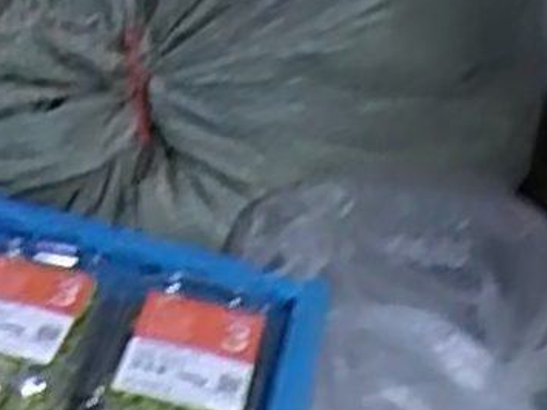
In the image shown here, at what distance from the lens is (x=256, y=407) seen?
0.575 metres

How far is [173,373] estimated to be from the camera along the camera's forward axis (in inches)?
23.15

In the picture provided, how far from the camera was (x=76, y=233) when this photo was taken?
26.27 inches

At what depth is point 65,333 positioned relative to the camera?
598 mm

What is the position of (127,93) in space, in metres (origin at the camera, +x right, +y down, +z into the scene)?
(-0.089, -0.068, 0.747)

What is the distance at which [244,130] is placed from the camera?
79.3cm

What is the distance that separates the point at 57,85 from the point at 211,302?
17.3 cm

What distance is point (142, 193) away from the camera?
0.779 m

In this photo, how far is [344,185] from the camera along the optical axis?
0.724 metres

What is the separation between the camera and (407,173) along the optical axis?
0.728 metres

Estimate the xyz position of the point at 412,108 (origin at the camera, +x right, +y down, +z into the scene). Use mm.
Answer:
(87, -61, 831)

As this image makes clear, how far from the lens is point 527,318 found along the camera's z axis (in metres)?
0.740

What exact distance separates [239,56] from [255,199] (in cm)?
8.9

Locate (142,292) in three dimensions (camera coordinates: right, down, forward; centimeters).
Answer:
(-6.9, 4.6, 65.1)
